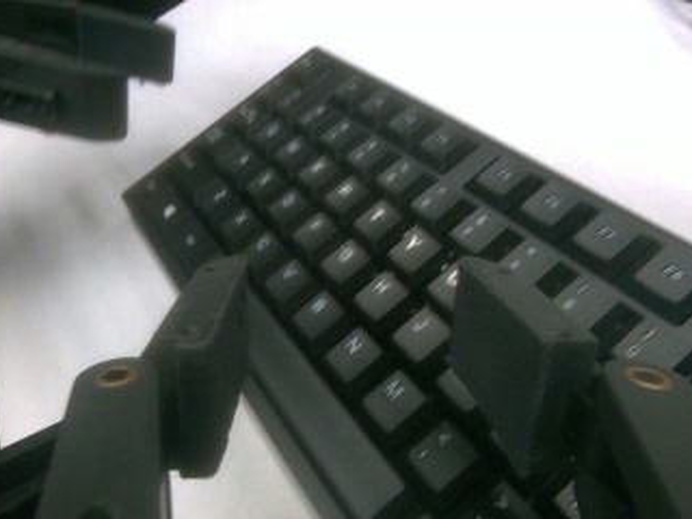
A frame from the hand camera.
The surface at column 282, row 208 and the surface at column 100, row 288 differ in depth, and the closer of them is the surface at column 282, row 208.
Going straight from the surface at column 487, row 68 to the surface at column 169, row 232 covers 169 millimeters.
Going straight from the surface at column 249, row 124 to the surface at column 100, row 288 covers 105 millimeters.
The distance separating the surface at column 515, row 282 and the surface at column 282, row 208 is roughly 113 millimeters.
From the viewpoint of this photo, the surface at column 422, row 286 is 154 millimeters away.
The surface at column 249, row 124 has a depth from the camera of 221 millimeters.
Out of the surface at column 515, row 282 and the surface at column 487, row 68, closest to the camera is the surface at column 515, row 282.
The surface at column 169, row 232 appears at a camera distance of 198 millimeters.
